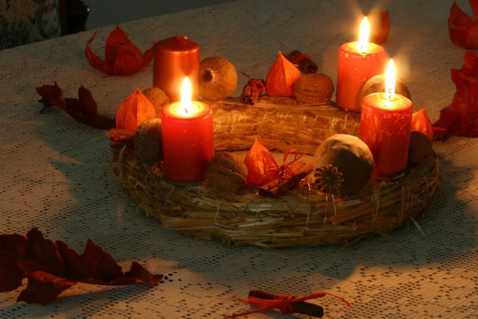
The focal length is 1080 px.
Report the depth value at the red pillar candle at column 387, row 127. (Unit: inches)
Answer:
40.7 in
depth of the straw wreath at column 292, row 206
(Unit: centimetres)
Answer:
98.5 cm
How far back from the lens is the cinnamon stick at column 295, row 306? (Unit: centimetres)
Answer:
90.4 cm
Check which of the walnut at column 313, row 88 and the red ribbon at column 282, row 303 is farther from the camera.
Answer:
the walnut
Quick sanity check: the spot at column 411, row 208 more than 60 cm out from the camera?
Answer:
yes
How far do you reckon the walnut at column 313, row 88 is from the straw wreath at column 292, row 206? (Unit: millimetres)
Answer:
255 mm
